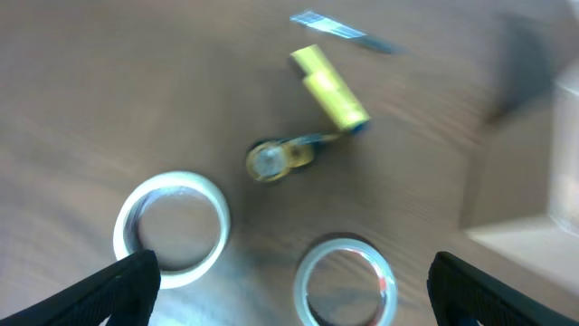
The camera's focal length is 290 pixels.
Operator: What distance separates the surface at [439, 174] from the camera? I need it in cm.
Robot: The depth of the surface at [439, 174] is 33.0 centimetres.
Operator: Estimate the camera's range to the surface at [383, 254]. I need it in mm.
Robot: The depth of the surface at [383, 254] is 291 millimetres.
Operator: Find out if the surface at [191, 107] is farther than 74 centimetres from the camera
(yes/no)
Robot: no
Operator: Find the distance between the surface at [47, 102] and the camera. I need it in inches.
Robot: In this image, the depth of the surface at [47, 102] is roughly 11.3 inches.
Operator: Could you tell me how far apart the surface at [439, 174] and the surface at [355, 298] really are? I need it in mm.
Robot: Measured point to point, the surface at [439, 174] and the surface at [355, 298] are 166 millimetres apart.
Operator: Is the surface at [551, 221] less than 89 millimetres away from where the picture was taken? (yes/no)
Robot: no
